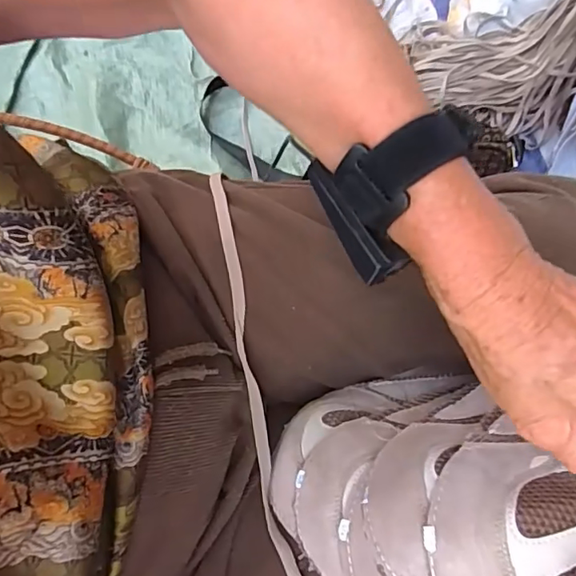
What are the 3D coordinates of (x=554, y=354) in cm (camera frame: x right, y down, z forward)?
(10.5, 2.6, 20.4)

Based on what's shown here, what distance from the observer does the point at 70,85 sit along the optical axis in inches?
32.20

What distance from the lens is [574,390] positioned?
20.4 cm

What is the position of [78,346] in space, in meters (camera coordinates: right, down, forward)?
(-0.092, 0.025, 0.236)

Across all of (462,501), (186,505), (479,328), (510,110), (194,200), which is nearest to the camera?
(479,328)

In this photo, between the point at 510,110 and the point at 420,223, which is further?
the point at 510,110

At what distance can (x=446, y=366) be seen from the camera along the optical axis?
329 mm

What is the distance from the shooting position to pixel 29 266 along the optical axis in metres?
0.213

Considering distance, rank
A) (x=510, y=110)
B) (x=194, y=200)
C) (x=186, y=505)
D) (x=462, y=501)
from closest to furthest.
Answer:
(x=462, y=501)
(x=186, y=505)
(x=194, y=200)
(x=510, y=110)

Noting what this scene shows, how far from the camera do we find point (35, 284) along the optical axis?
21.9 centimetres

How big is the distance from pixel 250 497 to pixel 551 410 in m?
0.197

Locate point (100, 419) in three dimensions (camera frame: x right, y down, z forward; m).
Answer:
(-0.085, 0.060, 0.246)

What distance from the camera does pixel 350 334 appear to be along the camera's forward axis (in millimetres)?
339

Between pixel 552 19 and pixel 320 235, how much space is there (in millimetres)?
575

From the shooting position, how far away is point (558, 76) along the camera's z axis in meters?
0.698

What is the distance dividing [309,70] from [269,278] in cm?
15.8

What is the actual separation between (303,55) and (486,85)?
0.627 m

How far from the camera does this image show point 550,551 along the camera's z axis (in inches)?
9.28

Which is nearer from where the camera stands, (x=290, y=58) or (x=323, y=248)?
(x=290, y=58)

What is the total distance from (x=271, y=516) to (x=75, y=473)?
0.473 feet

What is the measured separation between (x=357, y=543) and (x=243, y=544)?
0.080m

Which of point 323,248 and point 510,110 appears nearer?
point 323,248

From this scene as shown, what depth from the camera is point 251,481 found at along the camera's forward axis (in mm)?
339
